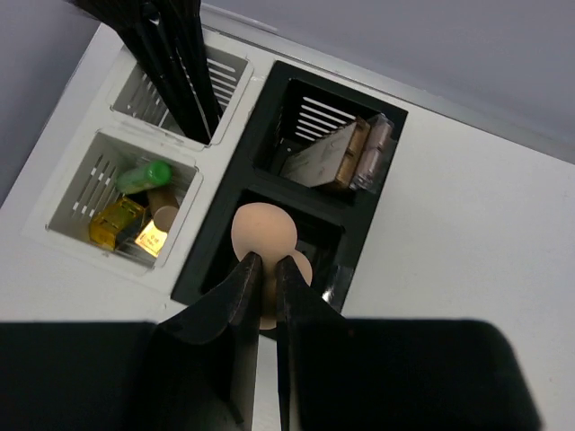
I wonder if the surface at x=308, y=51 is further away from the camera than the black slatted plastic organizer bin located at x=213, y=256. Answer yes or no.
yes

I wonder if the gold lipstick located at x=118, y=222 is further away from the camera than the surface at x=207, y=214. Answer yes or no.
yes

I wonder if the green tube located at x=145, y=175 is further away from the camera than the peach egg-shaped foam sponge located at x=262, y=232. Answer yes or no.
yes

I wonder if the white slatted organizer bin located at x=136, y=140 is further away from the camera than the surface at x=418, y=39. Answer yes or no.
no

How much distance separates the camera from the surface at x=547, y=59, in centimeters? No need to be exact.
33 centimeters

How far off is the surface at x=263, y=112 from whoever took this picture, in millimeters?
252 millimeters

